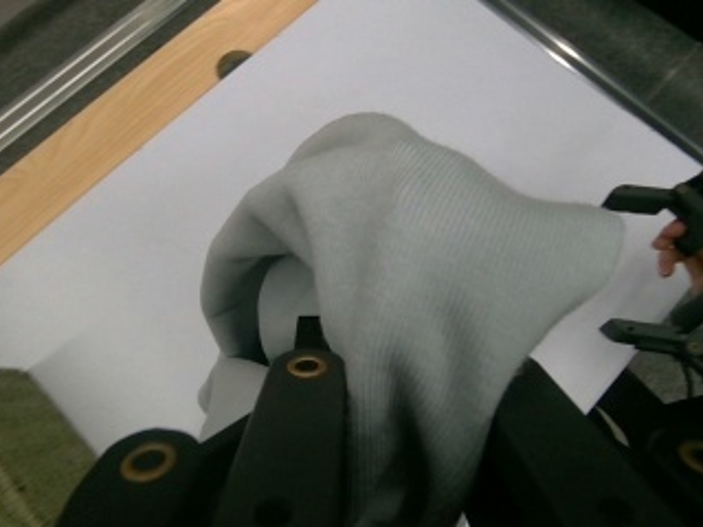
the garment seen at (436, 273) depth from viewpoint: 70 mm
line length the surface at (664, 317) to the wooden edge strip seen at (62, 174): 624 mm
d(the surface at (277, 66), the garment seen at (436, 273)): 511 mm
